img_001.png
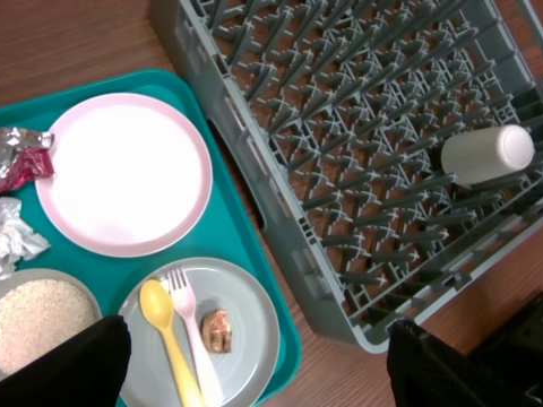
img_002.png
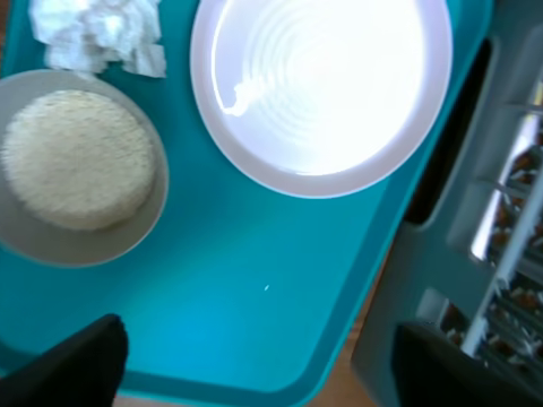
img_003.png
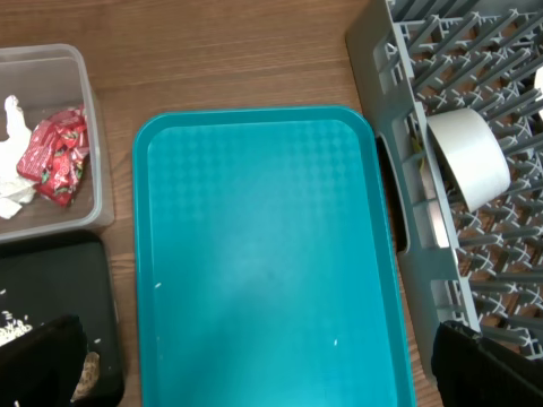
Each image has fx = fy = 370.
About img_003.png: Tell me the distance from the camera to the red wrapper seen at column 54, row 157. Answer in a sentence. The red wrapper seen at column 54, row 157 has a depth from the camera of 37.2 cm.
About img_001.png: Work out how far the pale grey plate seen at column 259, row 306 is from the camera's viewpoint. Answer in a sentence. The pale grey plate seen at column 259, row 306 sits 44.2 cm from the camera.
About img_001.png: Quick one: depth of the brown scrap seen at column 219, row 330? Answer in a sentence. From where the picture was taken, the brown scrap seen at column 219, row 330 is about 41.0 cm away.
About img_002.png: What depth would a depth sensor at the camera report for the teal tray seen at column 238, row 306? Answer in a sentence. The camera is separated from the teal tray seen at column 238, row 306 by 31.5 cm.
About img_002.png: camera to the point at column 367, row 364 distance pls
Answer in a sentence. The point at column 367, row 364 appears at a camera distance of 33.8 cm.
